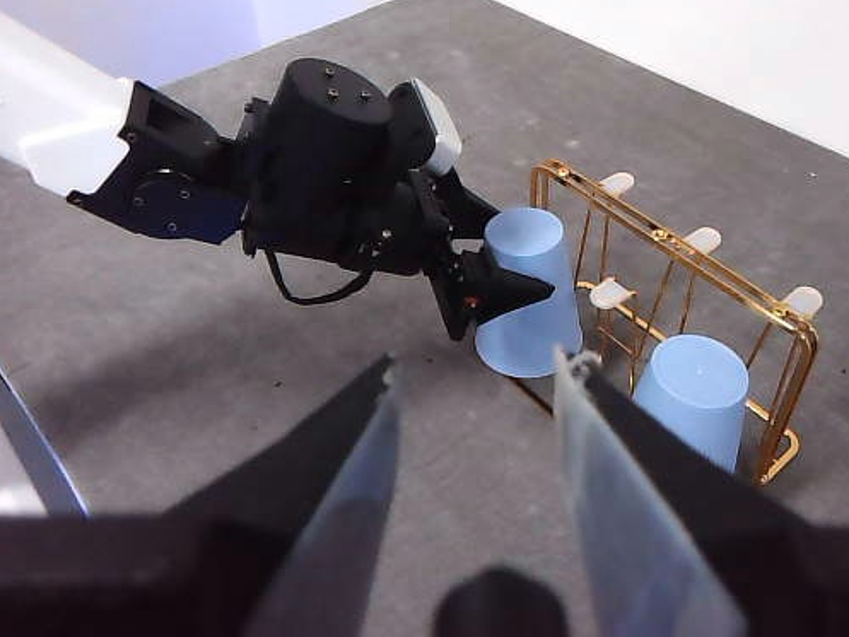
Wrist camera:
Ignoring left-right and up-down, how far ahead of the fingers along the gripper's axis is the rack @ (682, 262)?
0.333 m.
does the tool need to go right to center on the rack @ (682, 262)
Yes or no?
Yes.
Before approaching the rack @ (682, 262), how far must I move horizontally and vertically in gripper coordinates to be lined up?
0.119 m right, then 0.123 m down.
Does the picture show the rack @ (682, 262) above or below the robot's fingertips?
Above.
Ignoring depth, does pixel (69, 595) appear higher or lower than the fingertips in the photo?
Lower.
